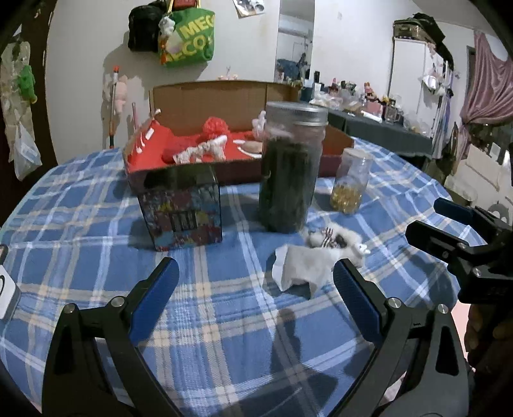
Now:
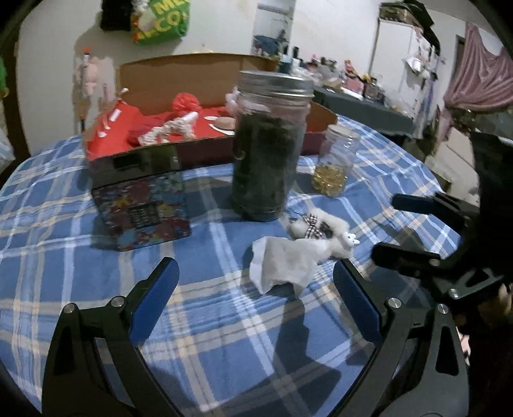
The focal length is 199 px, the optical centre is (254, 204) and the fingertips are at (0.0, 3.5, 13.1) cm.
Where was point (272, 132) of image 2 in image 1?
[294, 155]
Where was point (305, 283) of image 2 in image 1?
[319, 283]
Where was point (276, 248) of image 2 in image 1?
[295, 253]
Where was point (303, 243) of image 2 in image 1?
[319, 250]
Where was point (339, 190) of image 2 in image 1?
[354, 208]
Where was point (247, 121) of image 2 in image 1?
[272, 146]
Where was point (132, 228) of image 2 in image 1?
[171, 231]
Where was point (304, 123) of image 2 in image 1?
[320, 148]
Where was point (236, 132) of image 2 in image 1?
[263, 156]
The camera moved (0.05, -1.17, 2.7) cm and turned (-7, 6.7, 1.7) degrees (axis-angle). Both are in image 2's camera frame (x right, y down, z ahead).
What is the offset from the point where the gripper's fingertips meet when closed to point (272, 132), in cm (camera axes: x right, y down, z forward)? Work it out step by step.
In image 1: (294, 155)
Lens distortion: small
With the camera's turn undone = (294, 155) rotated by (7, -6.7, -1.7) degrees = (269, 128)
Parallax in y = 128 - 132 = -4 px, too small to triangulate
Depth ≈ 13.1 cm
Right of the camera ≈ 1.2 cm
Down from the camera ≈ -5.0 cm
From the fingertips = (right, down, depth) - fingertips = (1.2, -5.0, 13.1) - (0.0, 3.5, 13.1) = (1.2, -8.5, 0.0) cm
Would the fingertips close on that exact spot? no
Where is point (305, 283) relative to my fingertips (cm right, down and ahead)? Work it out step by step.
In image 1: (319, 283)
Lens distortion: small
With the camera's turn undone = (319, 283) rotated by (7, -6.7, -1.7) degrees = (294, 253)
Parallax in y = 253 - 283 = -30 px
Pixels from centre = 253 - 204 = 49 px
Depth = (focal length * move down - pixels from centre * move ahead) / parallax = (199 * (-1.17) - 49 * 2.7) / (-30) = (-232.83 - 132.3) / (-30) = -365.13 / (-30) = 12.2 cm
Right of the camera ≈ 3.4 cm
Down from the camera ≈ 5.2 cm
From the fingertips = (right, down, depth) - fingertips = (3.4, 5.2, 12.2) - (0.0, 3.5, 13.1) = (3.4, 1.7, -0.9) cm
Would the fingertips close on that exact spot? maybe
